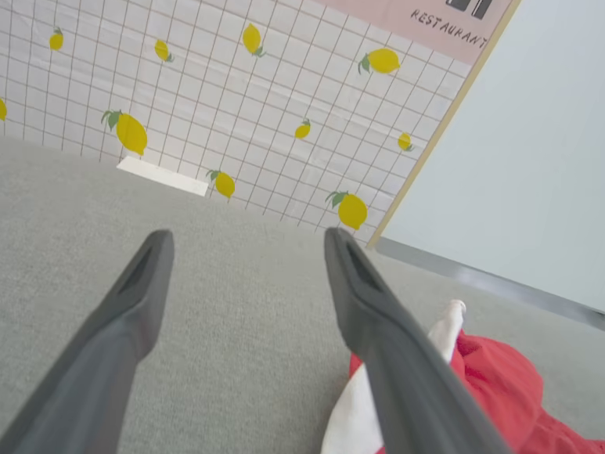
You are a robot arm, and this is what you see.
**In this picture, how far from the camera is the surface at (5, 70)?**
I'd say 76.5 centimeters.

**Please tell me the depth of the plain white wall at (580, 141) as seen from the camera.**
About 116.3 centimeters.

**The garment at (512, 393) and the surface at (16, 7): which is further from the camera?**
The surface at (16, 7) sits farther back.

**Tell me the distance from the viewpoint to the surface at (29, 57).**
It's about 75.8 centimeters away.

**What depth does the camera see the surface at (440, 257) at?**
Roughly 133.3 centimeters from the viewpoint.

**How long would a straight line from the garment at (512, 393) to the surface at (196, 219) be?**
I get 29.4 centimeters.

